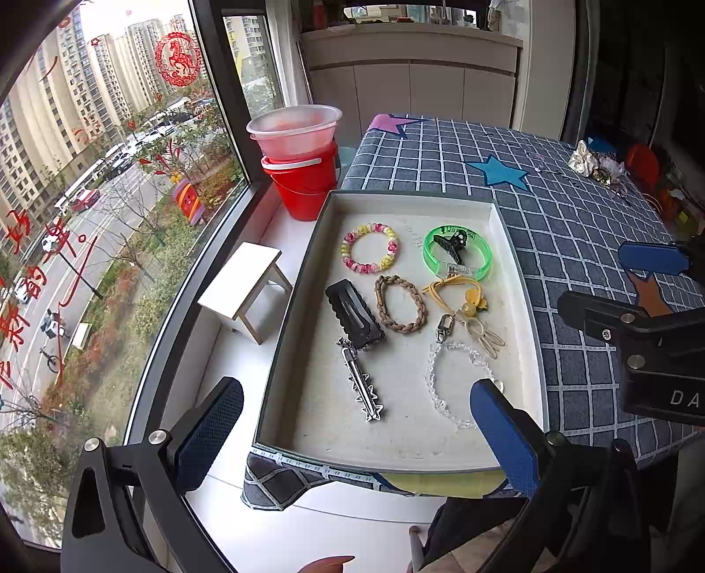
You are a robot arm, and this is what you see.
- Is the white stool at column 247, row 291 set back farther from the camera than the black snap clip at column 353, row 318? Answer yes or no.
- Yes
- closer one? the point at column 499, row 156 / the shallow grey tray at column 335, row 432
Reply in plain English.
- The shallow grey tray at column 335, row 432, by the look of it.
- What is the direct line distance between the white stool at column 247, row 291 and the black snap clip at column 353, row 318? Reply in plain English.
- My estimate is 630 mm.
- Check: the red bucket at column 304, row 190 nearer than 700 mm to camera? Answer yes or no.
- No
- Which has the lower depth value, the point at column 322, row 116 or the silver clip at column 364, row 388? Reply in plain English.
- The silver clip at column 364, row 388, it seems.
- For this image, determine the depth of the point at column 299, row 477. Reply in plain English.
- About 226 mm.
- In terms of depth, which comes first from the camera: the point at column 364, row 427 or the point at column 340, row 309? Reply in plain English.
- The point at column 364, row 427.
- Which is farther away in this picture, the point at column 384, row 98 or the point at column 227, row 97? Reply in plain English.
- The point at column 384, row 98 is more distant.
